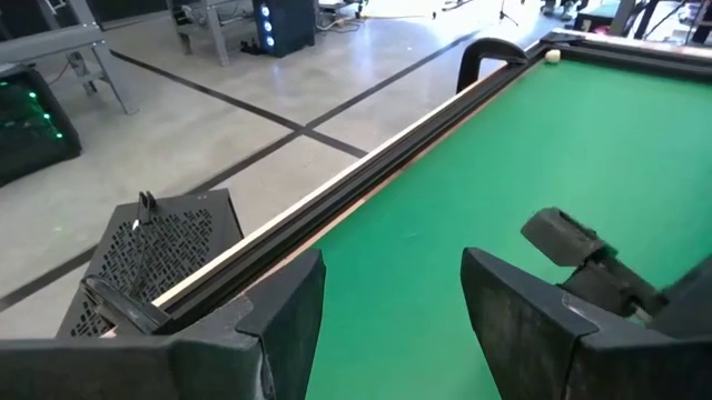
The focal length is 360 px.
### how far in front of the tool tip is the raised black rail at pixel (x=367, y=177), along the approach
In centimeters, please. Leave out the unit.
23.3

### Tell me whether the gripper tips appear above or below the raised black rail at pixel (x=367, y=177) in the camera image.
Below

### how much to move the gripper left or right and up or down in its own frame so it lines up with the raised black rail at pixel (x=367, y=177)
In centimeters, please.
left: 0.3, then down: 3.8

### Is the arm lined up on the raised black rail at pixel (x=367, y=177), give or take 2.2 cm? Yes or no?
No

